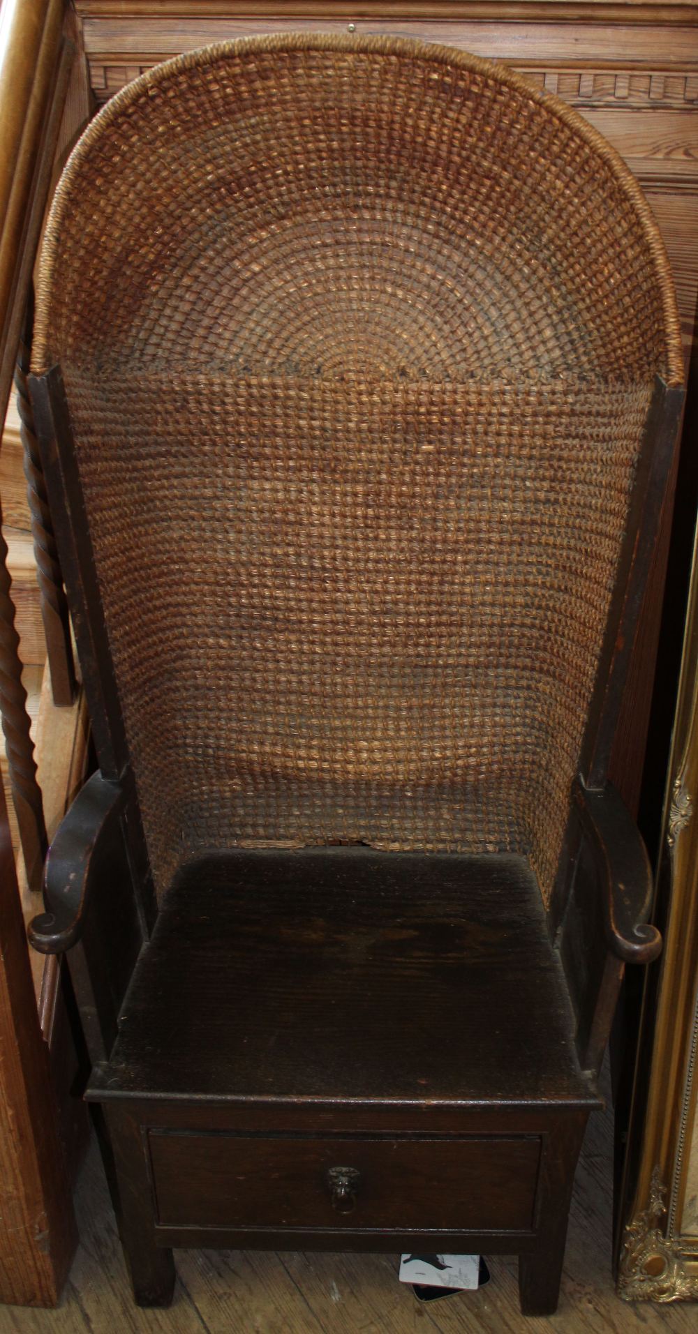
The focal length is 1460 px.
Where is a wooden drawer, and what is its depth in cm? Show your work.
Pixel: (378, 1183)
Opposite edges: (153, 1178), (535, 1183)
Size in pixels = √((535 - 153)² + (1183 - 1178)²) = 382 px
Actual size ≈ 40.4 cm
Distance = focal length · actual size / size in pixels = 1460 · 40.4 / 382 = 154.4 cm
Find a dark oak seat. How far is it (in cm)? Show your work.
Pixel: (351, 985)
Opposite edges: (131, 985), (563, 985)
Size in pixels = 563 - 131 = 432 px
Actual size ≈ 47.4 cm
Distance = focal length · actual size / size in pixels = 1460 · 47.4 / 432 = 160.2 cm
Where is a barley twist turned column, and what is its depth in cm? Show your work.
Pixel: (43, 532)
Opposite edges: (31, 292), (63, 700)
Size in pixels = √((63 - 31)² + (700 - 292)²) = 409 px
Actual size ≈ 48.1 cm
Distance = focal length · actual size / size in pixels = 1460 · 48.1 / 409 = 171.7 cm
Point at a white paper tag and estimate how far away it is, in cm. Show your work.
Pixel: (440, 1270)
Opposite edges: (401, 1269), (478, 1272)
Size in pixels = √((478 - 401)² + (1272 - 1269)²) = 77 px
Actual size ≈ 9.0 cm
Distance = focal length · actual size / size in pixels = 1460 · 9.0 / 77 = 170.6 cm
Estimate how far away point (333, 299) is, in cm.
162.5
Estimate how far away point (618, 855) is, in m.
1.486
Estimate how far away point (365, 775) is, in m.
1.782
